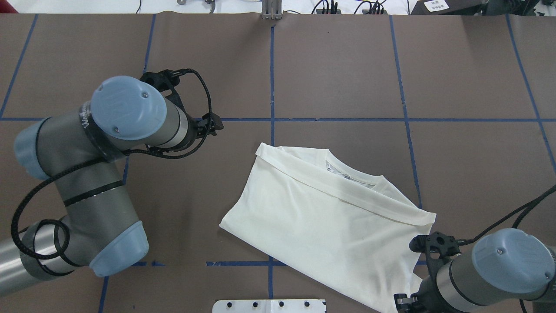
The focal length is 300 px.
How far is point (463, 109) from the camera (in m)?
0.926
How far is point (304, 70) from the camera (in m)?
0.967
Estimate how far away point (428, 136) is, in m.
0.889
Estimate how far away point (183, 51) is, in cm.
98.3
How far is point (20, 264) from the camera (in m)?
0.389
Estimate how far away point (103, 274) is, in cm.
39.3
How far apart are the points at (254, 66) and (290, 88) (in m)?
0.142
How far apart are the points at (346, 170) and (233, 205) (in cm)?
32.3
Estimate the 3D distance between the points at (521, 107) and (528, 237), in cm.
72.7
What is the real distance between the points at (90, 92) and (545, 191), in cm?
133.0
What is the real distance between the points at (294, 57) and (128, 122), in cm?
71.9
